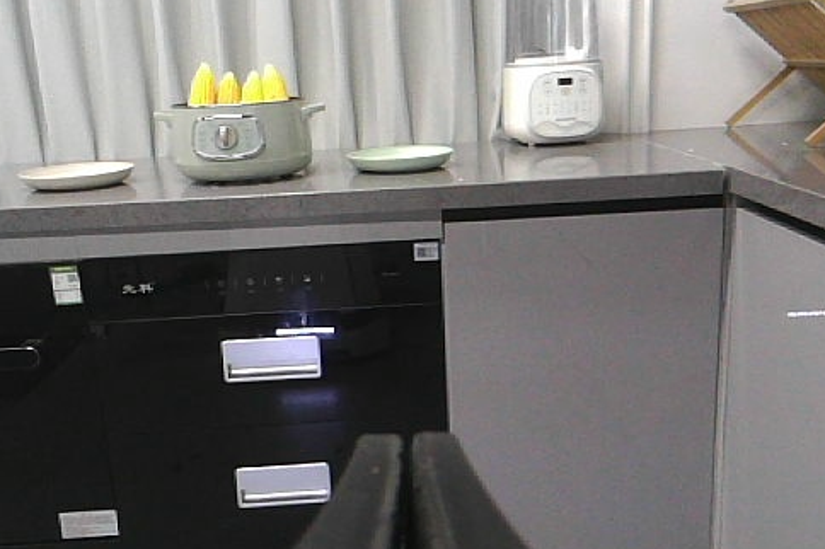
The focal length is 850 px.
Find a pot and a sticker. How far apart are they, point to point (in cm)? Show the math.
Pot: at (222, 142), depth ~ 139.8 cm
Sticker: at (77, 524), depth ~ 149.2 cm
Difference across the image ~ 70.5 cm
Depth difference = 149.2 - 139.8 = 9.4 cm
Total distance = sqrt(difference across the image**2 + depth difference**2) = sqrt(70.5**2 + 9.4**2) = 71.1 cm
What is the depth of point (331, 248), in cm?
136.9
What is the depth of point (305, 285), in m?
1.386
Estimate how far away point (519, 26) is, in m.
1.850
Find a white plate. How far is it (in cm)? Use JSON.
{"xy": [80, 174], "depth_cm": 148.0}
